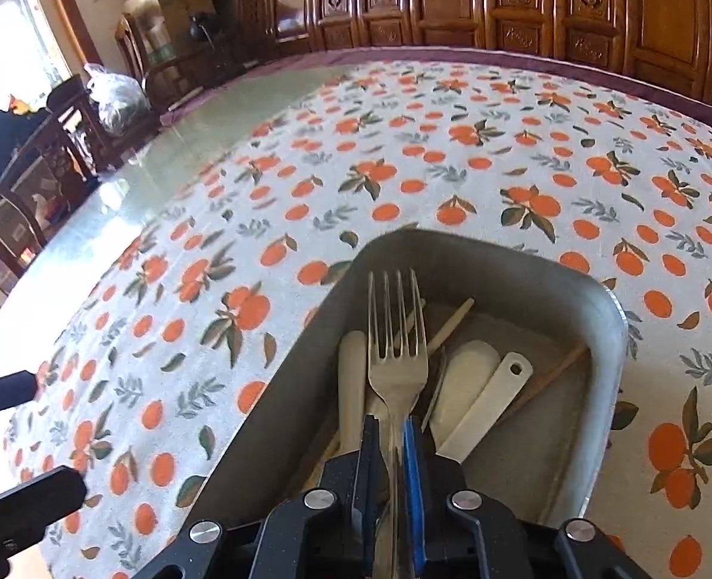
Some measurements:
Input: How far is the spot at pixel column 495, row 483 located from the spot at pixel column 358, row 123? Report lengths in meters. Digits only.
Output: 0.392
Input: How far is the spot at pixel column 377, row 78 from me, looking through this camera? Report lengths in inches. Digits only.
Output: 20.4
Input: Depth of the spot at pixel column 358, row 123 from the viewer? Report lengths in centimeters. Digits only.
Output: 40.2
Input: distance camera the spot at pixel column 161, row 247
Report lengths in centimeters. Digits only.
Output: 33.6
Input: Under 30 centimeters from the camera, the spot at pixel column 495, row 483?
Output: Yes
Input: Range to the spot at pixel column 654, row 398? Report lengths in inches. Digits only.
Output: 5.4
